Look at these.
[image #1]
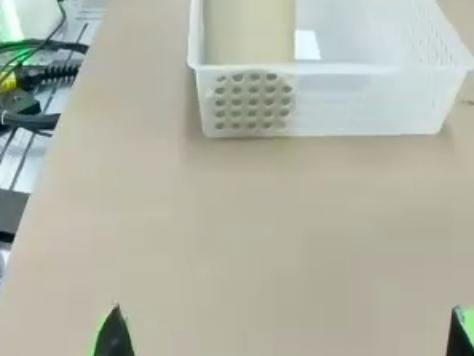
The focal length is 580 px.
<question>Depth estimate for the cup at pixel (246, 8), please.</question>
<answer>Around 0.44 meters</answer>
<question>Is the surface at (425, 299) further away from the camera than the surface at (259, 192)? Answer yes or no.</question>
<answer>No</answer>
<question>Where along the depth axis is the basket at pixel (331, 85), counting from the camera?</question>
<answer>Around 0.40 meters</answer>
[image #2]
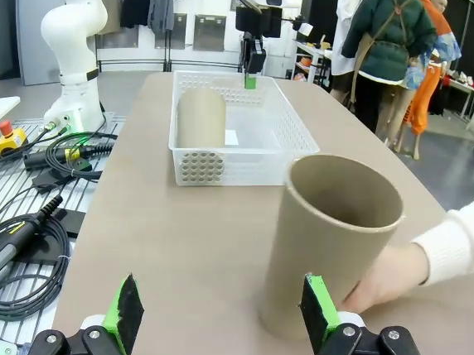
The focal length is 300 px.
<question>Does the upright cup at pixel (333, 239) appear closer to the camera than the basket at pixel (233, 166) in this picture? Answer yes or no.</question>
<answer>Yes</answer>
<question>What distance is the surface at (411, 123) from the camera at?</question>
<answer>Around 2.51 meters</answer>
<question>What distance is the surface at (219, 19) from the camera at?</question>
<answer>Around 3.57 meters</answer>
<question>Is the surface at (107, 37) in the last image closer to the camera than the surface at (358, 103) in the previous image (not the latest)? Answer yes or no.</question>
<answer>No</answer>
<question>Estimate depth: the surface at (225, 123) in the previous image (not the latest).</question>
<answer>Around 0.43 meters</answer>
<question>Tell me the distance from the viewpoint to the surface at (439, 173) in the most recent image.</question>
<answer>Around 2.44 meters</answer>
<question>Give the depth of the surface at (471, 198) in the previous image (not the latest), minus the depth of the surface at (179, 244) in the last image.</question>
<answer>0.05 meters</answer>
